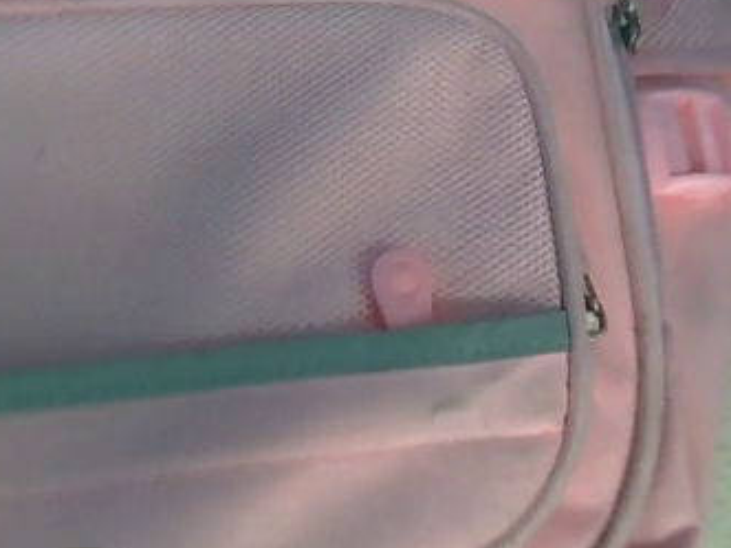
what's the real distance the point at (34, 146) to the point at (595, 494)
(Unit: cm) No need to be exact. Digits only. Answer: 16
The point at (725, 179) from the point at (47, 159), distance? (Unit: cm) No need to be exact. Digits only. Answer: 18
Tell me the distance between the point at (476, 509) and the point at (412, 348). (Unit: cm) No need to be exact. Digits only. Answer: 4
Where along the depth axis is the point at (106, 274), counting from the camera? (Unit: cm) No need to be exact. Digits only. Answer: 20
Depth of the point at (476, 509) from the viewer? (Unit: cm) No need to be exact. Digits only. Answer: 19
